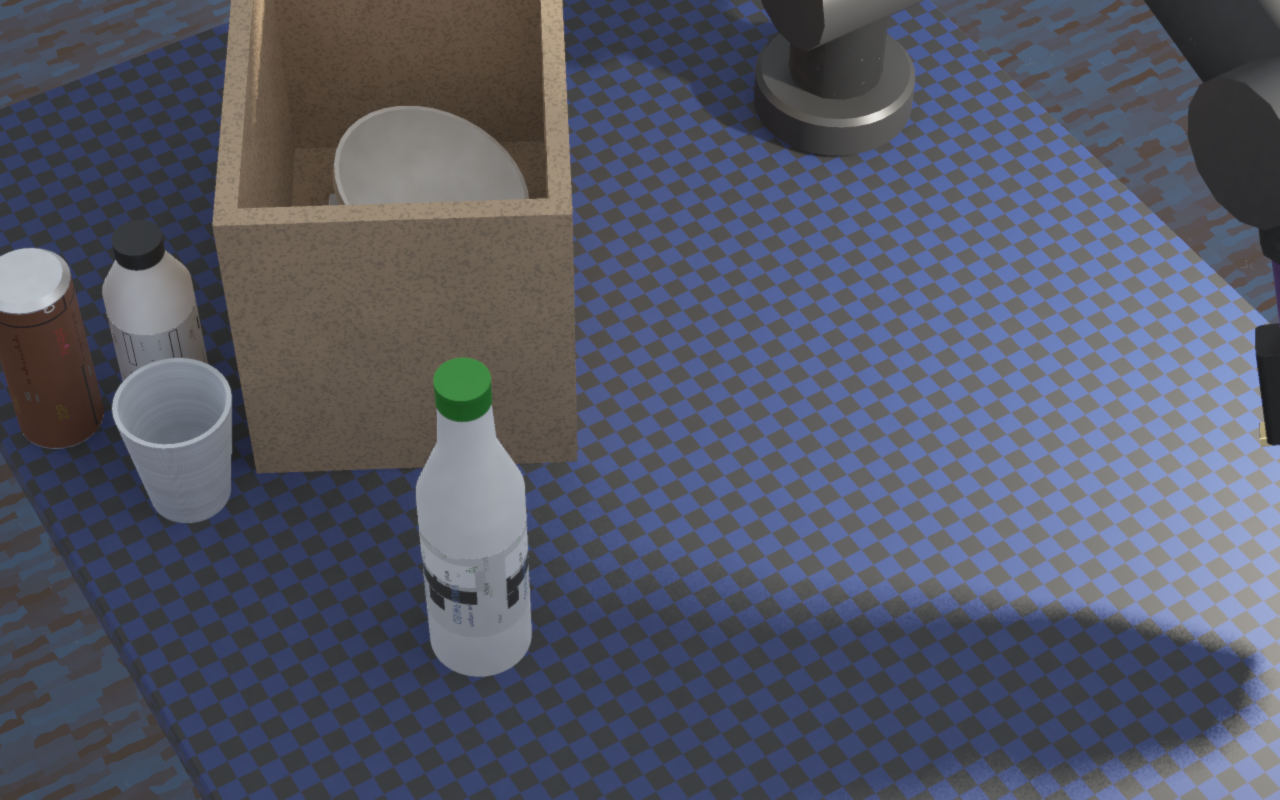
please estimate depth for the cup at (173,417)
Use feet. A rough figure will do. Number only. 5
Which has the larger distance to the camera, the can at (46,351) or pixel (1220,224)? pixel (1220,224)
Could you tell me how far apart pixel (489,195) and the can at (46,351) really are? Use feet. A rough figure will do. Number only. 1
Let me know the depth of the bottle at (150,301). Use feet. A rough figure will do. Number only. 5
